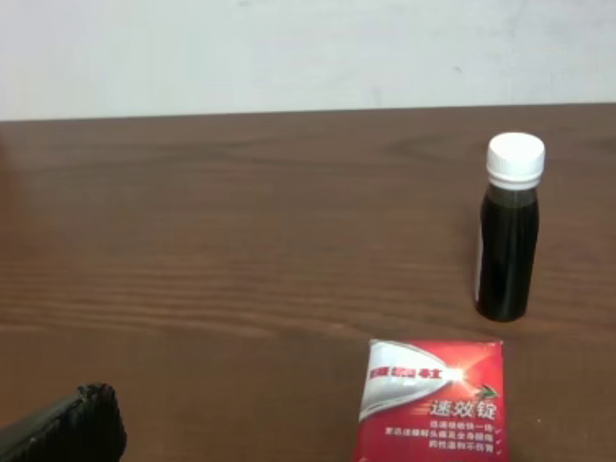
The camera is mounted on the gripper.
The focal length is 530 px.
**Question:** Because of the white cap at pixel column 515, row 149, which side of the frame is the safe lane, right or left?
**Answer:** left

**Question:** If this photo were cut into a left photo and a right photo, which one, right or left, would the bottle at pixel column 508, row 236 mostly be missing from?
**Answer:** left

